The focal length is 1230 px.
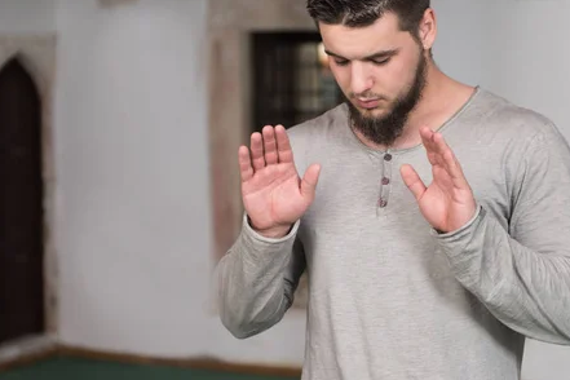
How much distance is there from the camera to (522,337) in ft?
7.10

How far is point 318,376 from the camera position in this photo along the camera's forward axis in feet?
7.08

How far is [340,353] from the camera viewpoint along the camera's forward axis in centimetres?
210

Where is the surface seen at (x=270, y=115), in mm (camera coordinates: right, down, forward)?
(-101, -529, 8732)

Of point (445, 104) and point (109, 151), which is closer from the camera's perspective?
point (445, 104)

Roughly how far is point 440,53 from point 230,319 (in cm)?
571

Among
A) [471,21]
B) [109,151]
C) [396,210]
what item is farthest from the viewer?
[109,151]

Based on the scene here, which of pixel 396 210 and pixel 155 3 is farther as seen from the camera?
pixel 155 3

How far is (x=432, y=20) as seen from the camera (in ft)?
7.05

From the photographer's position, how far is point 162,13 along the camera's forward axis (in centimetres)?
874

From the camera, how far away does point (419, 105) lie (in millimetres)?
2152

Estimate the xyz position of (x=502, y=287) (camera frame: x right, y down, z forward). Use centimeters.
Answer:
(34, 15, 189)

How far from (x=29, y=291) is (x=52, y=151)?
106 centimetres

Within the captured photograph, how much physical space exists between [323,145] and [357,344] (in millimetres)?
393

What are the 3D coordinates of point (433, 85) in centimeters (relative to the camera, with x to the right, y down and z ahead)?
(26, -19, 218)

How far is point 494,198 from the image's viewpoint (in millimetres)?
2069

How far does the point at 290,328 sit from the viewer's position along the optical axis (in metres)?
8.32

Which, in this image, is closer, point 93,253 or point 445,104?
point 445,104

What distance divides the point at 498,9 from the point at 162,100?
255 centimetres

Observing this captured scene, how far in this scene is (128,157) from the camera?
8.95 meters

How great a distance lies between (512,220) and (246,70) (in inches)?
259

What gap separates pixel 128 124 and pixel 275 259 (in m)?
6.94

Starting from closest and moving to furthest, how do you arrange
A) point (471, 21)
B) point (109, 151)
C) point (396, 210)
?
point (396, 210)
point (471, 21)
point (109, 151)
